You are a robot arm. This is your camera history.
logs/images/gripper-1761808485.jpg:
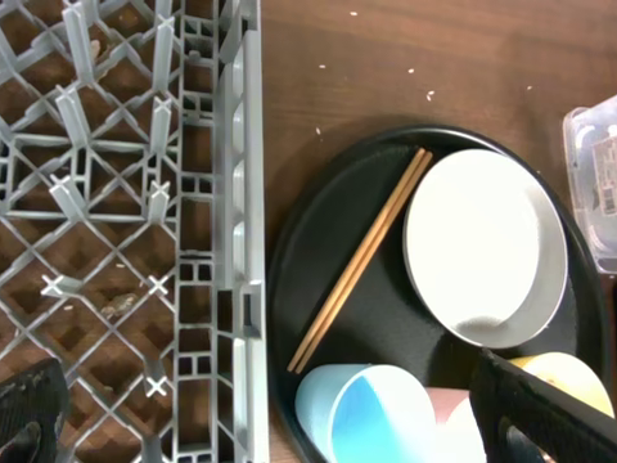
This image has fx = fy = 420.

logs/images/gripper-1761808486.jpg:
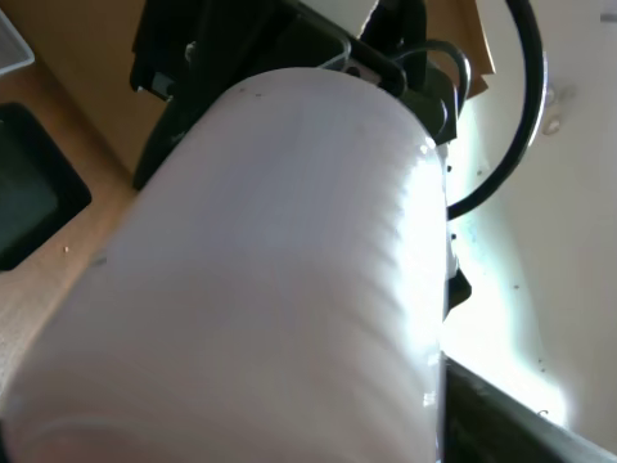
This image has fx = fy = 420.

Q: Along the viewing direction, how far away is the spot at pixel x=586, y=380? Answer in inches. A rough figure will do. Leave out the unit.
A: 109
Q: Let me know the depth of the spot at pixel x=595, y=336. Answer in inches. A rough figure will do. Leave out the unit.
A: 106
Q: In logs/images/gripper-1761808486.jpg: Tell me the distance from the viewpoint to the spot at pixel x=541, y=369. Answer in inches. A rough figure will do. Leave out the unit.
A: 109
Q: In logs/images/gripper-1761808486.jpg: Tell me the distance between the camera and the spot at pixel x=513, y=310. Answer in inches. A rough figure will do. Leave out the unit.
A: 105
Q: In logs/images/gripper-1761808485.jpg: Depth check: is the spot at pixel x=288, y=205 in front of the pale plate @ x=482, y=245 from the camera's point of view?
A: Yes
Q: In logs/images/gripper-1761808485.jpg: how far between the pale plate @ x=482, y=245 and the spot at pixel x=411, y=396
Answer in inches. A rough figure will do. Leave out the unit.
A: 8
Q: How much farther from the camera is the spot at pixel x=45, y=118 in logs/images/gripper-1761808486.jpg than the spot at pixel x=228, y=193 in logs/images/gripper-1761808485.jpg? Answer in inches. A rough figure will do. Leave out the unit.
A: 16
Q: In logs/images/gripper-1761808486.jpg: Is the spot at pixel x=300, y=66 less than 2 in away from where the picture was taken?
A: No
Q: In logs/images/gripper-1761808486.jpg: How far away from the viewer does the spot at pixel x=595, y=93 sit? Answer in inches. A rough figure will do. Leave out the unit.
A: 90
